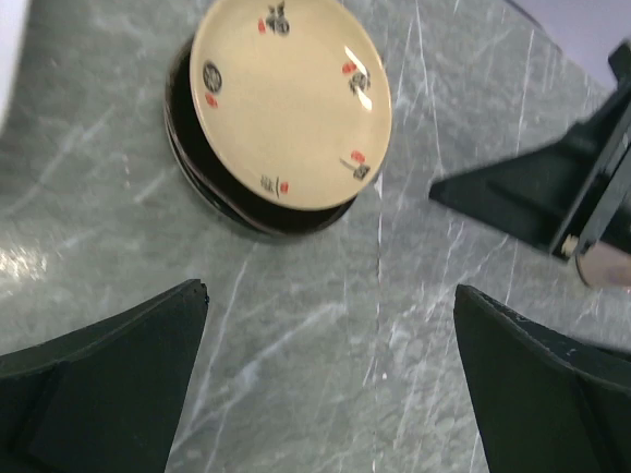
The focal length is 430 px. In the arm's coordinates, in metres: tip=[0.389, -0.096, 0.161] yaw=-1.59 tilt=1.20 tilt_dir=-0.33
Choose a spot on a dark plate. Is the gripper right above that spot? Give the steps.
Dark plate: at (275, 219)
Spot straight below the gripper: (191, 307)
Offset right in the image ≈ 0.037 m
Offset up in the image ≈ 0.056 m
Image right, in the arm's axes = (cos(yaw), sin(yaw)) = (cos(-1.59), sin(-1.59)) = (-0.019, -1.000)
Image up, in the arm's axes = (-sin(yaw), cos(yaw)) = (1.000, -0.019)
Move = offset right × image right + offset up × image up = 0.037 × (-0.019, -1.000) + 0.056 × (1.000, -0.019) = (0.055, -0.038) m
Target = tip + move = (0.389, -0.096) + (0.055, -0.038) = (0.444, -0.134) m
Distance to move = √(0.055² + (-0.038)²) = 0.067 m
Lined up (within 0.02 m)? 0.067 ≥ 0.02, so no
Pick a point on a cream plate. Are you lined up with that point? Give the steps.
Cream plate: at (291, 91)
Spot straight below the gripper: (191, 307)
Offset right in the image ≈ 0.044 m
Offset up in the image ≈ 0.150 m
Image right, in the arm's axes = (cos(yaw), sin(yaw)) = (cos(-1.59), sin(-1.59)) = (-0.019, -1.000)
Image up, in the arm's axes = (-sin(yaw), cos(yaw)) = (1.000, -0.019)
Move = offset right × image right + offset up × image up = 0.044 × (-0.019, -1.000) + 0.150 × (1.000, -0.019) = (0.149, -0.047) m
Target = tip + move = (0.389, -0.096) + (0.149, -0.047) = (0.538, -0.143) m
Distance to move = √(0.149² + (-0.047)²) = 0.156 m
Lined up (within 0.02 m)? 0.156 ≥ 0.02, so no
